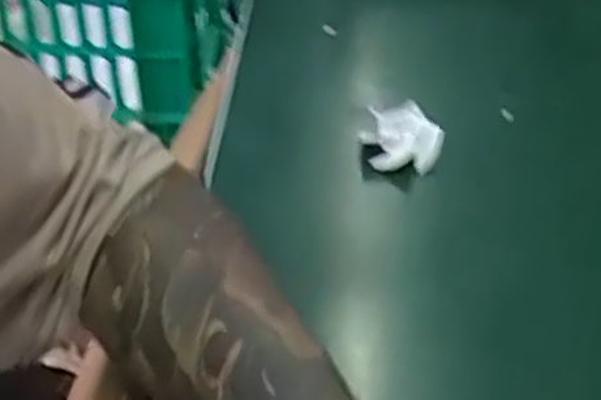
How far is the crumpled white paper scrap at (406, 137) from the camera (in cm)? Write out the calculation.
Edges: (358, 137), (444, 137)
Physical size ~ 5.2 cm
Size in the image = 444 - 358 = 86 px
Focal length ~ 890 px
Depth = focal length * physical size / size in the image = 890 * 5.2 / 86 = 53.8 cm
